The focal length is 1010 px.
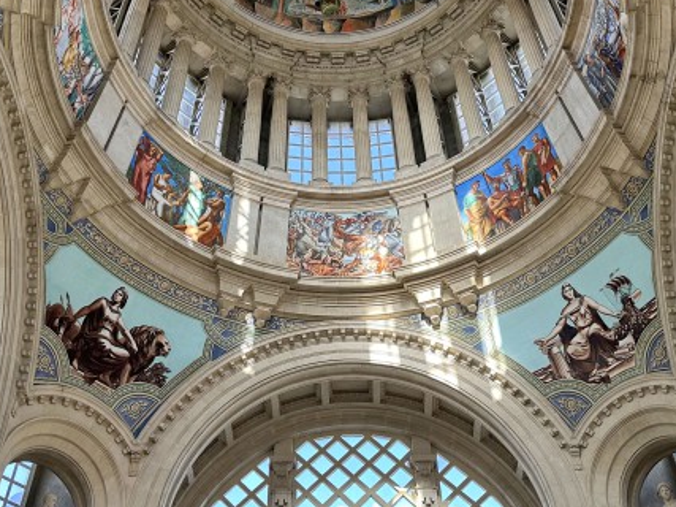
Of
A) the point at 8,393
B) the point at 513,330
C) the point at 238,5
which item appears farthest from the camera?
the point at 238,5

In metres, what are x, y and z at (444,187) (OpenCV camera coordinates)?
(2.20, -1.37, 21.07)

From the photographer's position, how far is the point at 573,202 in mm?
18343

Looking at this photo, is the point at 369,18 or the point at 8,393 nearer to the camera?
the point at 8,393

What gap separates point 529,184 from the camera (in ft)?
64.3

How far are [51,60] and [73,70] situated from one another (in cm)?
127

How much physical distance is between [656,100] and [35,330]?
35.4 feet

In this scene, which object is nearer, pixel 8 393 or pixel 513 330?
pixel 8 393

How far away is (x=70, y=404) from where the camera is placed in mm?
17041

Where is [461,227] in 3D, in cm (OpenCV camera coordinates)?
(246, -53, 2029)

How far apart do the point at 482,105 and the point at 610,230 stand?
6.07m

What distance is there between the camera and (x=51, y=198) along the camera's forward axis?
17.2 m

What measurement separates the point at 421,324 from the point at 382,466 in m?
2.79

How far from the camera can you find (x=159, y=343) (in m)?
18.3

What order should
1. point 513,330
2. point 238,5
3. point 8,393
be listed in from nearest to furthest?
point 8,393
point 513,330
point 238,5

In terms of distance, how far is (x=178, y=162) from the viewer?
20.3 meters

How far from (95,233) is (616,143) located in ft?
30.1

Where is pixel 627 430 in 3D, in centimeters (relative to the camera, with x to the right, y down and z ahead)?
(482, 291, 1720)

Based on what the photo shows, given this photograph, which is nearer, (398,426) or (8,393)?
(8,393)

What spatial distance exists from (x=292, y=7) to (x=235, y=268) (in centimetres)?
955

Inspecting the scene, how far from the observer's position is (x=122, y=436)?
17.4 meters

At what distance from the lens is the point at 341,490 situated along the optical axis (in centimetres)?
1925

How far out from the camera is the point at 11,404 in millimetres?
15854
